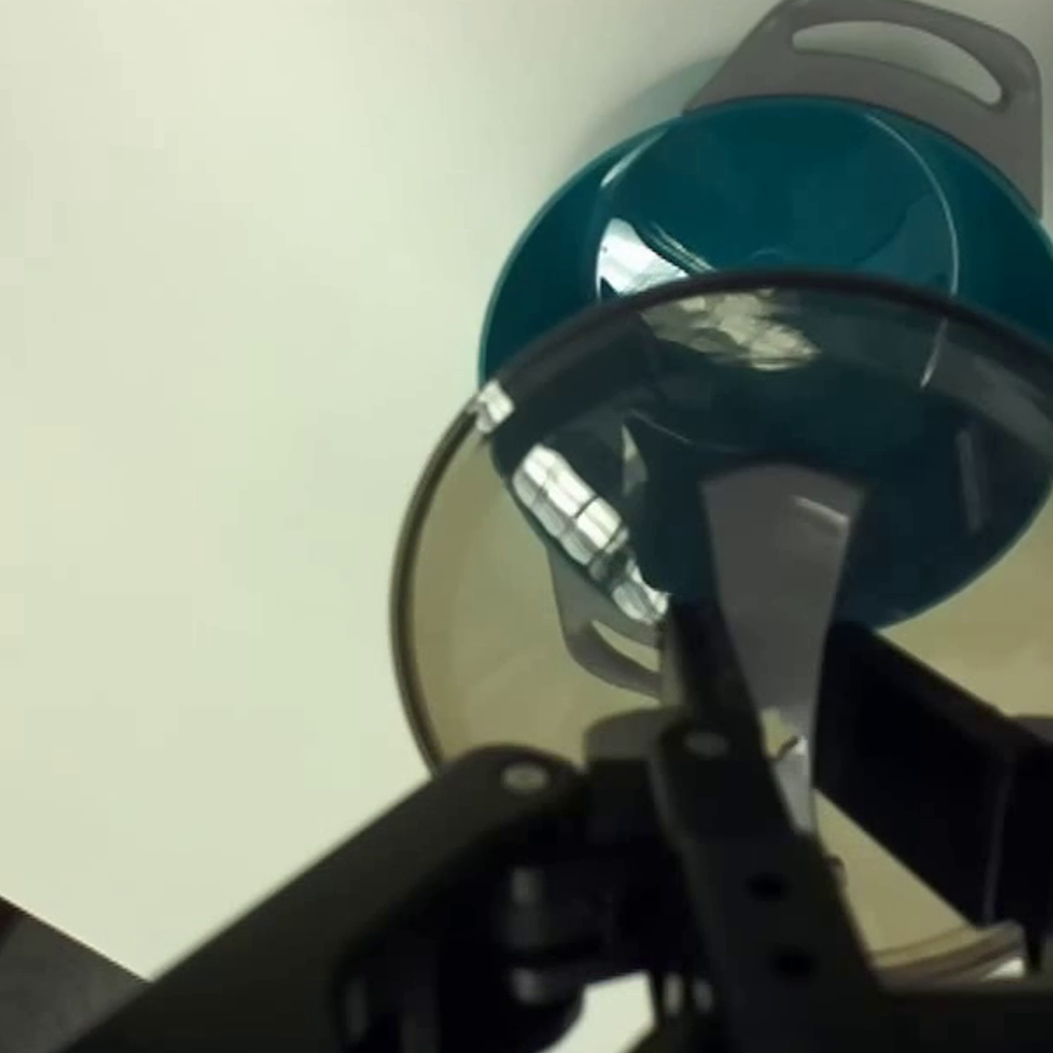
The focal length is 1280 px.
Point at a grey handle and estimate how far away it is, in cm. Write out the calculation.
Location: (765, 70)
Edges: (743, 39), (1039, 125)
Size in the image = sqrt((1039 - 743)**2 + (125 - 39)**2) = 308 px
Real size ~ 5.2 cm
Distance from the camera = focal length * real size / size in the image = 1280 * 5.2 / 308 = 21.6 cm
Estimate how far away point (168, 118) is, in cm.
32.6
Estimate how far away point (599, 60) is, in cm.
30.2
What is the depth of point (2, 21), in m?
0.322
